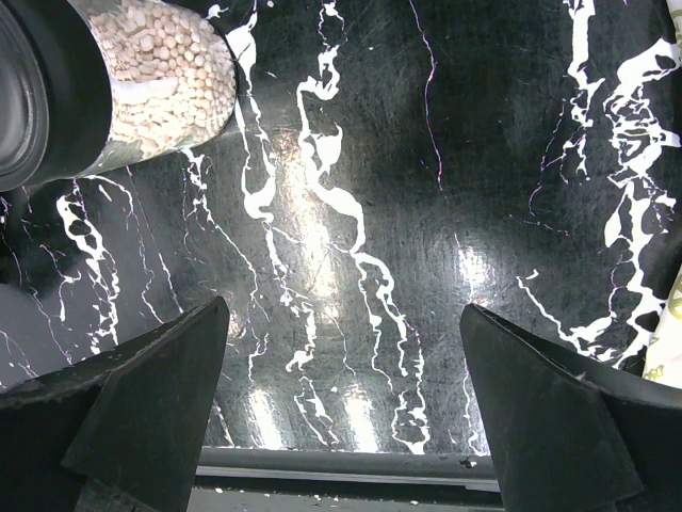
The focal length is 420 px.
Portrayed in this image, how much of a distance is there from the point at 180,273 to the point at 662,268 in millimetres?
258

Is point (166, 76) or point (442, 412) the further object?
point (442, 412)

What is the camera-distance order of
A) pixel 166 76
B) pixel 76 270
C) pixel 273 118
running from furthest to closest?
pixel 76 270
pixel 273 118
pixel 166 76

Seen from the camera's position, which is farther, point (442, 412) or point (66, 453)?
point (442, 412)

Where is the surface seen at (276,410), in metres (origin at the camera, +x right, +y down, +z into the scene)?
(-0.047, 0.102, 0.285)

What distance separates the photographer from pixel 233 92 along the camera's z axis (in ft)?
0.663

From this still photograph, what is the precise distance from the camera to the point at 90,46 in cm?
12.0

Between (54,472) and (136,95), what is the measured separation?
12.0 cm

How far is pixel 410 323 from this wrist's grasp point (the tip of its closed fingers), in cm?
9.4

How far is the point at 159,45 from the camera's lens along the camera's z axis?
15.5 centimetres

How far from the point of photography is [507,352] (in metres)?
0.106

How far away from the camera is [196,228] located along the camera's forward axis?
0.242m

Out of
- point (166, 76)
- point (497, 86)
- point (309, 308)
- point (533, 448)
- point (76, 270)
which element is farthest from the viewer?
point (76, 270)

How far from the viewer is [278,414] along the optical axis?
285mm

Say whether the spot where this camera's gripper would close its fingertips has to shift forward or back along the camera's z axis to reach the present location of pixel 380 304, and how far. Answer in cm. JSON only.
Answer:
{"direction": "forward", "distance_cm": 8.4}

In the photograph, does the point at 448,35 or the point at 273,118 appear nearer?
the point at 448,35

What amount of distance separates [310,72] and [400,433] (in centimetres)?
21.8

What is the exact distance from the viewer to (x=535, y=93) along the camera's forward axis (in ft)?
0.577

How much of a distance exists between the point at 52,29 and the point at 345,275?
160 millimetres

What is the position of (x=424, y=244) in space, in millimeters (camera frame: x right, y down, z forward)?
(41, -8, 214)

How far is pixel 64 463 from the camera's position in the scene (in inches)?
2.57

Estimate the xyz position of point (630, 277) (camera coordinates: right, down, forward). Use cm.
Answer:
(13.5, 0.8, 19.6)

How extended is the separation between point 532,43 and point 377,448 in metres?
0.246

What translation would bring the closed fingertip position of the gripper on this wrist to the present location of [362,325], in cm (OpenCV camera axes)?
(1.2, 1.8, 9.2)

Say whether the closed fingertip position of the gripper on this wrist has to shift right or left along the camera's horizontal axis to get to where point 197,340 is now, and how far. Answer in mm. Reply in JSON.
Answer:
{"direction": "left", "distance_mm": 41}

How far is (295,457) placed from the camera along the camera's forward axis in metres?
0.307

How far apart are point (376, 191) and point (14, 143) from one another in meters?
0.143
